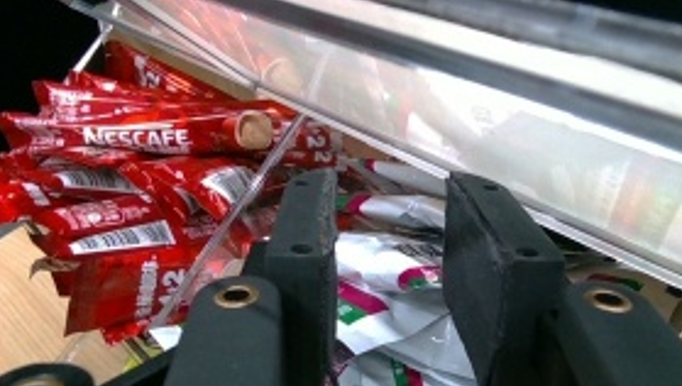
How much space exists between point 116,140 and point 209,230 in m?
0.052

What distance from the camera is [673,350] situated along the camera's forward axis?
59mm

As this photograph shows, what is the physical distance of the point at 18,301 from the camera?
0.442 metres

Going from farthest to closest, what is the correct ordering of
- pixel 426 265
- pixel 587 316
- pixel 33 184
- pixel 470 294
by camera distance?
pixel 33 184 → pixel 426 265 → pixel 470 294 → pixel 587 316

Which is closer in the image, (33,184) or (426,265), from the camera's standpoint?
(426,265)

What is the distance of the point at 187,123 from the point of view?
0.203 meters

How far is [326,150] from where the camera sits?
0.206 meters

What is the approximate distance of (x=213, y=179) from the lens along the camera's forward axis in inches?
6.71

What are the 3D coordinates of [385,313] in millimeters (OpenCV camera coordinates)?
(12, 32, 140)

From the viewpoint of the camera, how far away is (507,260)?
0.073m

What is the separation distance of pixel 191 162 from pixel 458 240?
4.36 inches

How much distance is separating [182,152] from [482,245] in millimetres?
148

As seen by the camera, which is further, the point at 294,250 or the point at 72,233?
the point at 72,233

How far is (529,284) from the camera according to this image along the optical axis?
0.073 meters

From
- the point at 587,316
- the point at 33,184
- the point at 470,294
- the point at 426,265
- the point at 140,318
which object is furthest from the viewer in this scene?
the point at 33,184

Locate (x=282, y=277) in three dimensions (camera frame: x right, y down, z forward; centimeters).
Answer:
(-0.8, 1.2, 7.4)

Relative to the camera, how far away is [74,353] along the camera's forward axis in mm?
396

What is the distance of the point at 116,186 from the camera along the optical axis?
19.9 centimetres

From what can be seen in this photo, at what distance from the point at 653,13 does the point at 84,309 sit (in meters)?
1.799

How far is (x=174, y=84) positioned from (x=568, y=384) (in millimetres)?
206

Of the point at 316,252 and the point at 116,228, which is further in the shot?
the point at 116,228

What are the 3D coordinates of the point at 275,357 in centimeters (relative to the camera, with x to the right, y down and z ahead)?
(-0.7, 1.9, 6.0)

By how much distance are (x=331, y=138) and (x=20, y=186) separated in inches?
4.67
